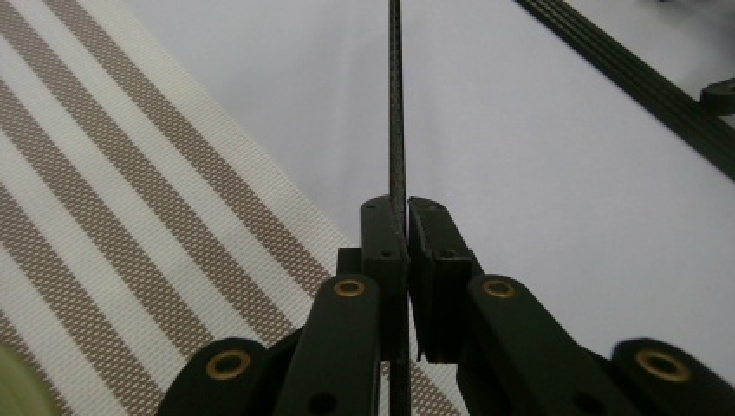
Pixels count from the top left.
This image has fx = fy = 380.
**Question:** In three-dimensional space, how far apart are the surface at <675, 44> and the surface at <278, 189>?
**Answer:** That's roughly 0.241m.

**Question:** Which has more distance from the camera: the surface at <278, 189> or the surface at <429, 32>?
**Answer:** The more distant is the surface at <429, 32>.

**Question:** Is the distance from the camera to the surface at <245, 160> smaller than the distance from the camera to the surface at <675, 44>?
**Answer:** Yes

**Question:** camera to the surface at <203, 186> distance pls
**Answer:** Around 0.152m.

